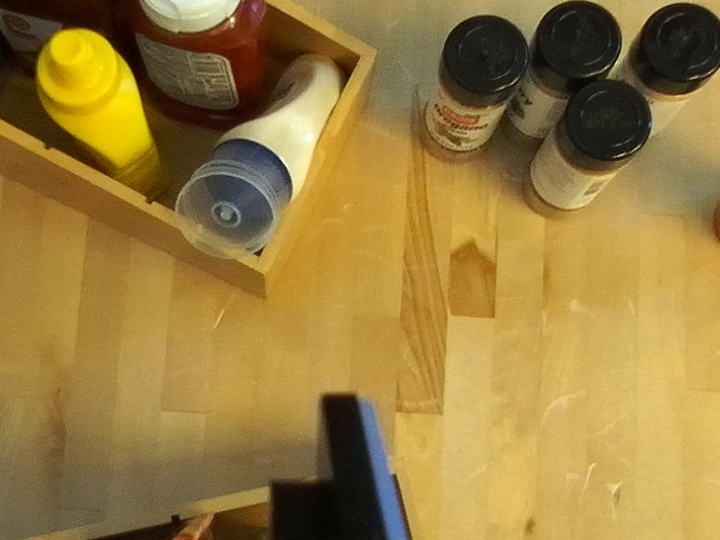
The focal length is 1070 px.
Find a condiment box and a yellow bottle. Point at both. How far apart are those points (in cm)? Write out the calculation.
Condiment box: pixel (3, 135), depth ≈ 57.2 cm
Yellow bottle: pixel (90, 96), depth ≈ 52.3 cm
Offset in the image plane ≈ 5.4 cm
Depth offset = 57.2 − 52.3 = 4.9 cm
Distance = √(offset in the image plane² + depth offset²) = √(5.4² + 4.9²) = 7.3 cm
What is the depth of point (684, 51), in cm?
55.9
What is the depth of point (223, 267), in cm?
61.7
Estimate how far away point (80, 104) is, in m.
0.525
